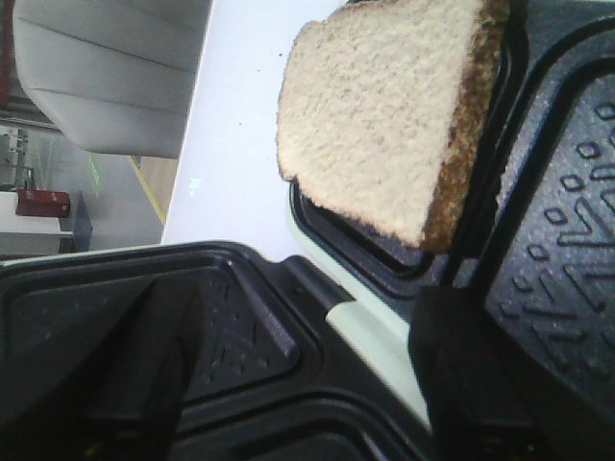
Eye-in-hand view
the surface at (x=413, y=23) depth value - 20 cm
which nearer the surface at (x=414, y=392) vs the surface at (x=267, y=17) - The surface at (x=414, y=392)
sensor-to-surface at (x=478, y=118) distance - 18 cm
